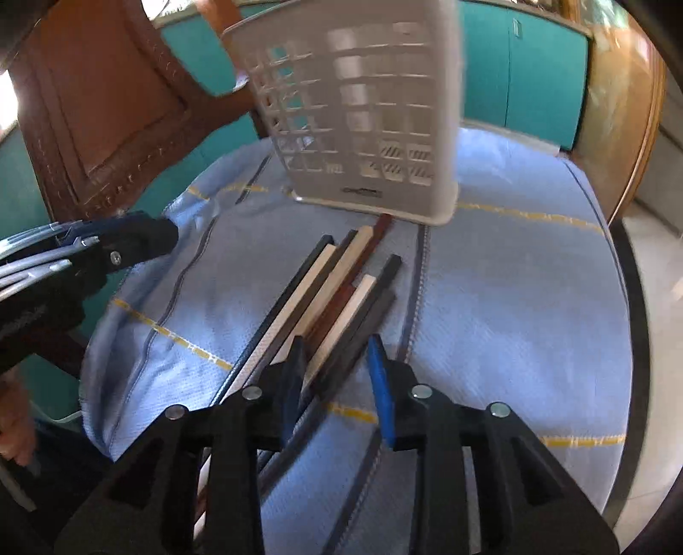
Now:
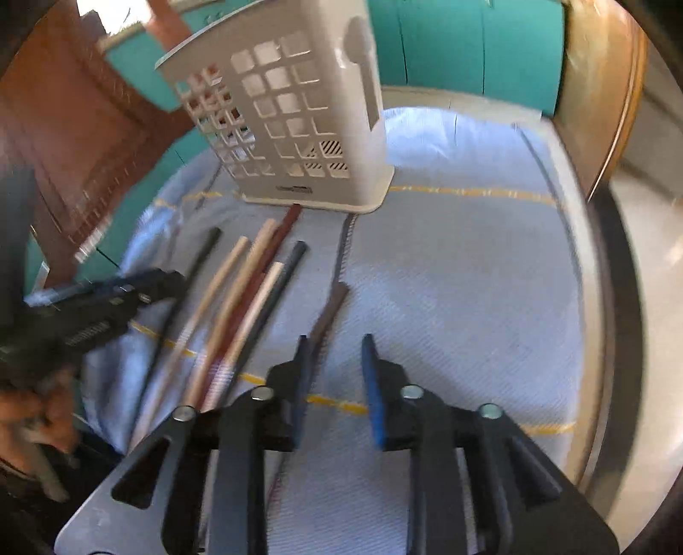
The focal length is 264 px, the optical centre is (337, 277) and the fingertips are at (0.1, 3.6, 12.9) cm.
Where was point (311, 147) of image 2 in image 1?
[396, 147]
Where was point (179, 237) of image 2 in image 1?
[213, 229]
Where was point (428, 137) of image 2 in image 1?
[486, 158]
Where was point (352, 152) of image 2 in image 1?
[441, 158]
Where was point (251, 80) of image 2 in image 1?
[346, 61]
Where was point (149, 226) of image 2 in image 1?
[177, 214]
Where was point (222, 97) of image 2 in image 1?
[303, 76]
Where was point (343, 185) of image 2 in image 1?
[420, 193]
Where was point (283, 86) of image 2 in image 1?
[383, 75]
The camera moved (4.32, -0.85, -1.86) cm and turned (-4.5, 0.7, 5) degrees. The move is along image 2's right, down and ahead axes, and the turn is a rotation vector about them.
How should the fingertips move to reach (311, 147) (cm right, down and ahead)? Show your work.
In image 1: (396, 147)
Lens distortion: too large to triangulate
Depth ≈ 15.4 cm
Right of the camera ≈ -1.7 cm
Down from the camera ≈ -8.3 cm
Offset = (right, down, depth) − fingertips = (-1.7, -8.3, 15.4) − (0.1, 3.6, 12.9) = (-1.8, -11.9, 2.5) cm
Between the fingers? no
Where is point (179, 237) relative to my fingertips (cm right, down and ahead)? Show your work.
In image 1: (213, 229)
Lens distortion: too large to triangulate
Depth ≈ 22.3 cm
Right of the camera ≈ -15.5 cm
Down from the camera ≈ -3.9 cm
Offset = (right, down, depth) − fingertips = (-15.5, -3.9, 22.3) − (0.1, 3.6, 12.9) = (-15.6, -7.5, 9.4) cm
Between the fingers? no
